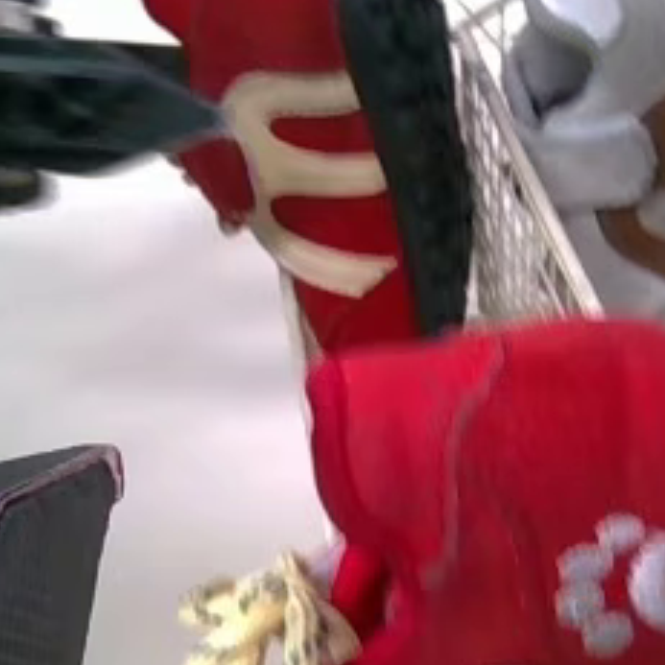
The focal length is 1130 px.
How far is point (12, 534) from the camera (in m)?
0.08
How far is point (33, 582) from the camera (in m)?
0.08
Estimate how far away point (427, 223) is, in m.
0.30
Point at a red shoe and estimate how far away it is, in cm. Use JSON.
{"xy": [300, 12], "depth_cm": 26.8}
